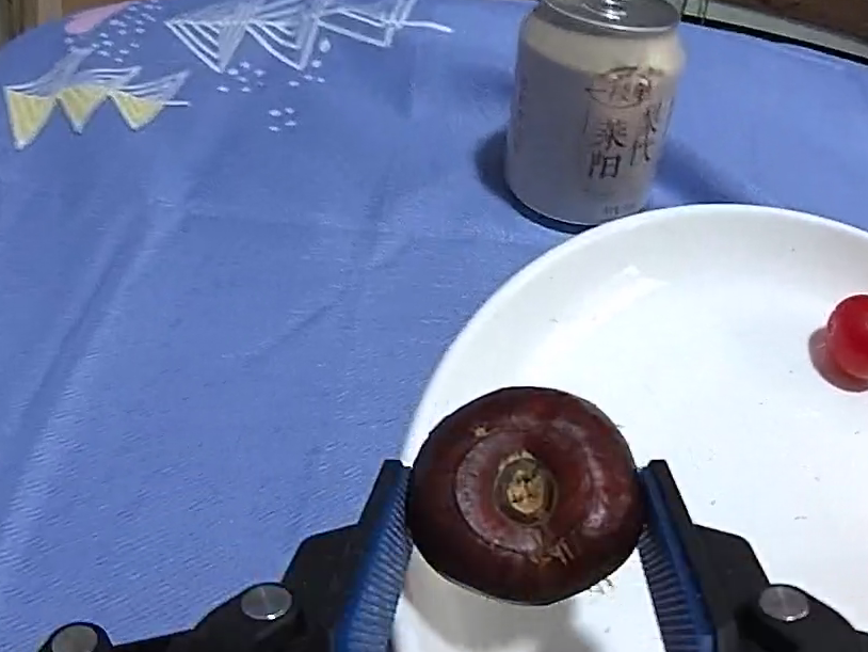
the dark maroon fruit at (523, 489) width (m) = 0.040
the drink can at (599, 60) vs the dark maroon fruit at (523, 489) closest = dark maroon fruit
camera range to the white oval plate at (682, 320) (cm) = 21.8
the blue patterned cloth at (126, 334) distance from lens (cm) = 20.5
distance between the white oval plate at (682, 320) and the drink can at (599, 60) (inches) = 3.7
